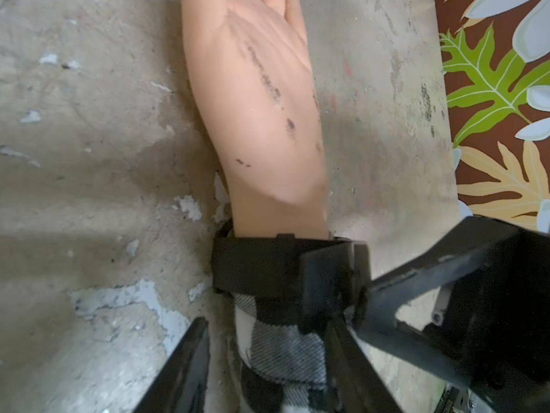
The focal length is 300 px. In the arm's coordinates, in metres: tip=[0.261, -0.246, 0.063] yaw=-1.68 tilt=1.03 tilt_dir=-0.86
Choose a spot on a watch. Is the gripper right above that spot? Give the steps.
Watch: at (258, 269)
Where the gripper would land: (178, 309)
Error right in the picture: about 0.010 m
Error up in the picture: about 0.017 m
Picture right, in the arm's axes = (cos(yaw), sin(yaw)) = (cos(-1.68), sin(-1.68)) = (-0.109, -0.994)
Picture up, in the arm's axes = (-sin(yaw), cos(yaw)) = (0.994, -0.109)
Move = error right * picture right + error up * picture up = 0.010 * (-0.109, -0.994) + 0.017 * (0.994, -0.109) = (0.016, -0.012) m
New position = tip + move = (0.261, -0.246) + (0.016, -0.012) = (0.277, -0.258) m
Distance to move = sqrt(0.016^2 + (-0.012)^2) = 0.02000 m
Lined up (within 0.02 m)? 0.02000 >= 0.02, so no
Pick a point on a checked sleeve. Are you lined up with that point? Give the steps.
Checked sleeve: at (285, 357)
Where the gripper would land: (178, 309)
Error right in the picture: about 0.018 m
Error up in the picture: about -0.012 m
Picture right, in the arm's axes = (cos(yaw), sin(yaw)) = (cos(-1.68), sin(-1.68)) = (-0.109, -0.994)
Picture up, in the arm's axes = (-sin(yaw), cos(yaw)) = (0.994, -0.109)
Move = error right * picture right + error up * picture up = 0.018 * (-0.109, -0.994) + (-0.012) * (0.994, -0.109) = (-0.014, -0.017) m
New position = tip + move = (0.261, -0.246) + (-0.014, -0.017) = (0.247, -0.263) m
Distance to move = sqrt((-0.014)^2 + (-0.017)^2) = 0.022 m
Lined up (within 0.02 m)? 0.022 >= 0.02, so no
